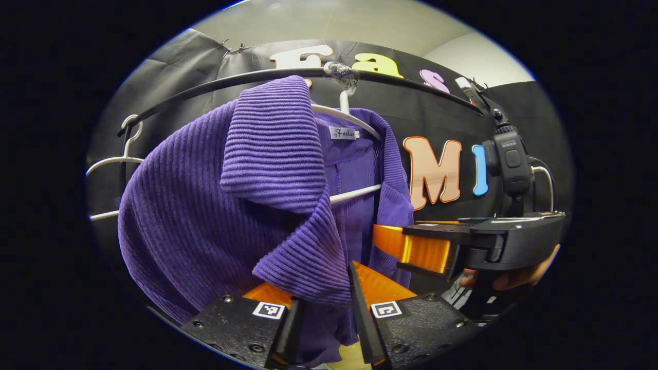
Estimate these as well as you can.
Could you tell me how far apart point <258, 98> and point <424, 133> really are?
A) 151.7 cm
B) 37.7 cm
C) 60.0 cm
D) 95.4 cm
C)
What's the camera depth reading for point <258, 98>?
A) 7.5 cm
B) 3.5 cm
A)
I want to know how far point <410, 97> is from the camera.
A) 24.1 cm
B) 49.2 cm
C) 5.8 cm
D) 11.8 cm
B)
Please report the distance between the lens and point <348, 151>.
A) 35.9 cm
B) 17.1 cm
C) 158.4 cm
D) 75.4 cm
B)
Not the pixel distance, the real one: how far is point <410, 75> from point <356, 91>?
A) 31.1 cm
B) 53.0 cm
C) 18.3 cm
A)
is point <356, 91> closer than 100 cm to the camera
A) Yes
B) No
A)
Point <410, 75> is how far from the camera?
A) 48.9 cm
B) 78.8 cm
A)
